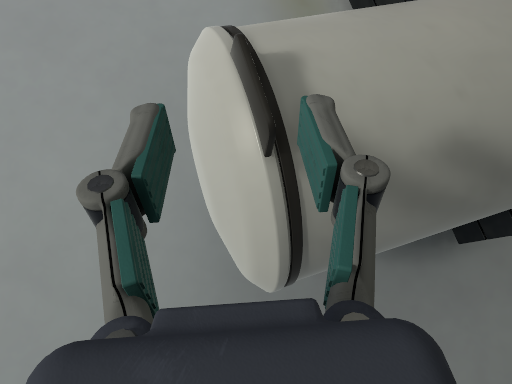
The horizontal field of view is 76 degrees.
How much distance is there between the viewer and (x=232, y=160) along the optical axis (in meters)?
0.217

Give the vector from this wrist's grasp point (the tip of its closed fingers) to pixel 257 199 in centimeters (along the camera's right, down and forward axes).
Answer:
(0.9, 2.6, 7.9)

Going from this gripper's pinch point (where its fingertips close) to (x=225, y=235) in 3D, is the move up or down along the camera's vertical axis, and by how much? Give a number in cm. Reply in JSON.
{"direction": "down", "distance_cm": 5.9}

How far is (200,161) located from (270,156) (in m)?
0.091

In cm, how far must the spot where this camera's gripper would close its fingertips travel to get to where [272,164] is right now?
7.2

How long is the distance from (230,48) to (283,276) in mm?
169

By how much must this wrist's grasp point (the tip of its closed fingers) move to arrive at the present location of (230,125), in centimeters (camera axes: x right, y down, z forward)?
(-0.8, -2.2, 7.9)

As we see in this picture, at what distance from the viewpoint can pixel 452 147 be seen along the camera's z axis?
24.1 centimetres

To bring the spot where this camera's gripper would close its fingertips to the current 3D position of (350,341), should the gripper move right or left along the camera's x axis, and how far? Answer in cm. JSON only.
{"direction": "right", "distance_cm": 2.4}

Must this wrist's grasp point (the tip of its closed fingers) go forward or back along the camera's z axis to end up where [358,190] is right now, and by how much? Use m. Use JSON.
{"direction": "back", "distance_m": 0.035}

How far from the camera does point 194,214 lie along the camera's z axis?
1.703ft

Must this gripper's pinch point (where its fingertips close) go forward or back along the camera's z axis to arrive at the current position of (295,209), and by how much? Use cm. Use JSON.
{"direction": "forward", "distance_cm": 8.1}

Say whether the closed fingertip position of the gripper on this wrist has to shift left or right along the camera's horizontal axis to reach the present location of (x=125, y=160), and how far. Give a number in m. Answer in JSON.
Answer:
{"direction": "left", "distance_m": 0.034}

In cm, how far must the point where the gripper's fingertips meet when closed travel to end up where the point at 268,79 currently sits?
9.6

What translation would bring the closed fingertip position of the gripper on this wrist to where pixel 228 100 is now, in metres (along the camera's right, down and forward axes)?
(-0.010, -0.039, 0.080)

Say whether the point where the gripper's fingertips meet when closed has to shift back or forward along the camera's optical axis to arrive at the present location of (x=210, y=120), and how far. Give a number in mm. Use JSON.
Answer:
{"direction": "forward", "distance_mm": 101}

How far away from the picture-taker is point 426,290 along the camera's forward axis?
1.773ft

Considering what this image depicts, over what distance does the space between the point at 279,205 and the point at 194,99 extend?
12.1 centimetres

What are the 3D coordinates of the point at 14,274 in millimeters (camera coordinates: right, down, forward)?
(-339, 116, 459)

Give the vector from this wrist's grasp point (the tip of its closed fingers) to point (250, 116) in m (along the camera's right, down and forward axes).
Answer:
(0.005, -0.026, 0.069)
